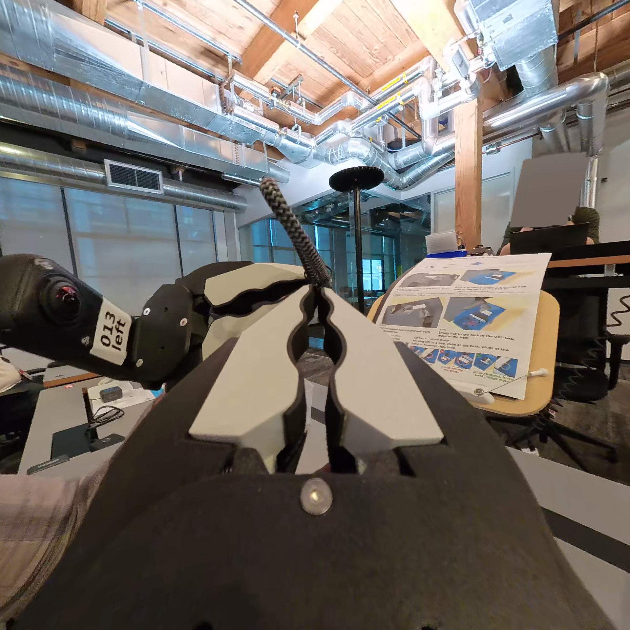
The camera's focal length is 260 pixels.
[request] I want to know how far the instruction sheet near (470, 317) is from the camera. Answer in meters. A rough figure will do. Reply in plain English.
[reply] From the lens, the instruction sheet near (470, 317) is about 0.5 m away.
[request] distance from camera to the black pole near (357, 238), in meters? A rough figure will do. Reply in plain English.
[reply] The depth of the black pole near (357, 238) is 2.0 m.
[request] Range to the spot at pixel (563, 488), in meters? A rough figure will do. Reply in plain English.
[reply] The spot at pixel (563, 488) has a depth from the camera of 0.4 m.
